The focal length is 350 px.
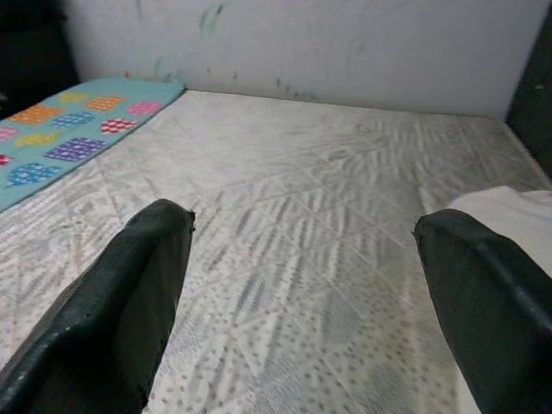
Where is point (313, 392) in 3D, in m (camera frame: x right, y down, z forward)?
(0.046, 0.235, 0.441)

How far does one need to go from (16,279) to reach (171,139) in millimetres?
556

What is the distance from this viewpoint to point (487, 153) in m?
0.955

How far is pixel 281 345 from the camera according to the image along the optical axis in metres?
0.492

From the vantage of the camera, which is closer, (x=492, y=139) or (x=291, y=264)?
(x=291, y=264)

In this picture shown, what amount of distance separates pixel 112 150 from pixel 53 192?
0.219 meters

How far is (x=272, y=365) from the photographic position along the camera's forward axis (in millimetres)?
468

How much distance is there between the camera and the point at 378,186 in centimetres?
83.1

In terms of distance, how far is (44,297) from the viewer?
1.823 feet

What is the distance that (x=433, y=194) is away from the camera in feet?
2.648

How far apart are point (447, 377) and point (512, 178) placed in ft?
1.963

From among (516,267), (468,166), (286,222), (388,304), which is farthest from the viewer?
(468,166)

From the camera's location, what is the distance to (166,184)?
832 millimetres

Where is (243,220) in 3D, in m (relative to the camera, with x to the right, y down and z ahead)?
(-0.068, 0.033, 0.719)

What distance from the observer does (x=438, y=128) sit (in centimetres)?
109.1

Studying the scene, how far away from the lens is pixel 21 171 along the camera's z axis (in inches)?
34.53

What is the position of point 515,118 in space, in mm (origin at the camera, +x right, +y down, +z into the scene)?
(719, -259, 1060)

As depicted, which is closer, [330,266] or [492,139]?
[330,266]

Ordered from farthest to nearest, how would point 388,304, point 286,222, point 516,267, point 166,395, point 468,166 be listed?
point 468,166 > point 286,222 > point 388,304 > point 166,395 > point 516,267

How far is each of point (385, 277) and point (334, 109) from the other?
30.01 inches

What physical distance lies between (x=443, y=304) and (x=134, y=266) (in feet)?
0.248

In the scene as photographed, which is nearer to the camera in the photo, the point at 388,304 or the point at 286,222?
the point at 388,304

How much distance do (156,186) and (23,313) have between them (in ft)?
1.213
